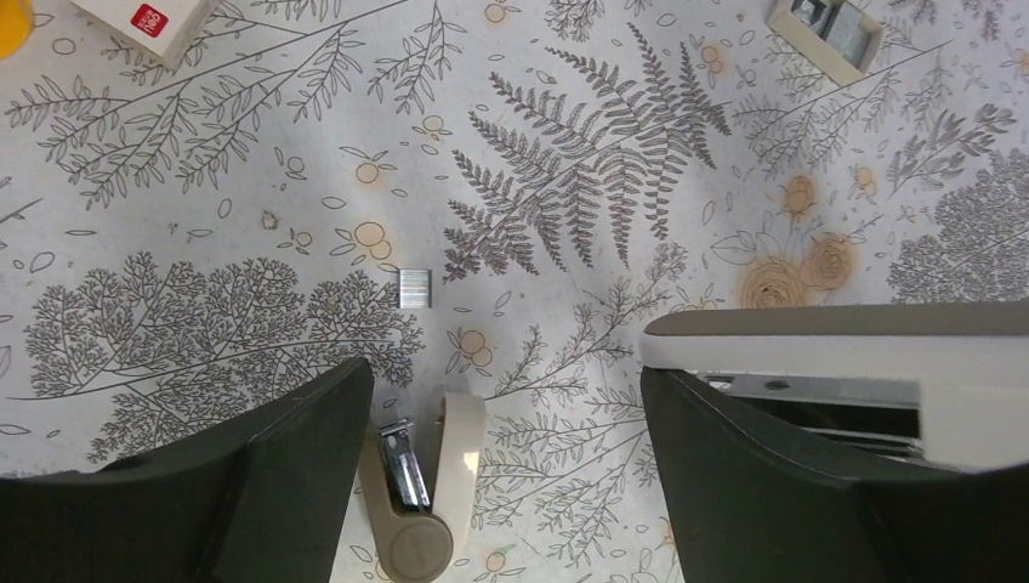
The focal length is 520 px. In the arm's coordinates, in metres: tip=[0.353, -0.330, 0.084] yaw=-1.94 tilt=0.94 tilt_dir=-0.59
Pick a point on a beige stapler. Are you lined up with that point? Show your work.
Beige stapler: at (419, 528)
Spot straight below the gripper: (461, 347)
Error right in the picture ≈ -0.019 m
Error up in the picture ≈ -0.062 m
Picture right, in the arm's axes = (cos(yaw), sin(yaw)) = (cos(-1.94), sin(-1.94)) = (-0.361, -0.933)
Picture up, in the arm's axes = (-sin(yaw), cos(yaw)) = (0.933, -0.361)
Move = error right × picture right + error up × picture up = -0.019 × (-0.361, -0.933) + (-0.062) × (0.933, -0.361) = (-0.051, 0.040) m
New position = tip + move = (0.353, -0.330) + (-0.051, 0.040) = (0.302, -0.290) m
Distance to move = √((-0.051)² + 0.040²) = 0.065 m
Lined up (within 0.02 m)? 0.065 ≥ 0.02, so no
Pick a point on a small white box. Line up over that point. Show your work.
Small white box: at (159, 24)
Spot straight below the gripper: (461, 347)
Error right in the picture ≈ -0.107 m
Error up in the picture ≈ 0.110 m
Picture right, in the arm's axes = (cos(yaw), sin(yaw)) = (cos(-1.94), sin(-1.94)) = (-0.361, -0.933)
Picture up, in the arm's axes = (-sin(yaw), cos(yaw)) = (0.933, -0.361)
Move = error right × picture right + error up × picture up = -0.107 × (-0.361, -0.933) + 0.110 × (0.933, -0.361) = (0.141, 0.060) m
New position = tip + move = (0.353, -0.330) + (0.141, 0.060) = (0.494, -0.270) m
Distance to move = √(0.141² + 0.060²) = 0.153 m
Lined up before moving (within 0.02 m)? 0.153 ≥ 0.02, so no
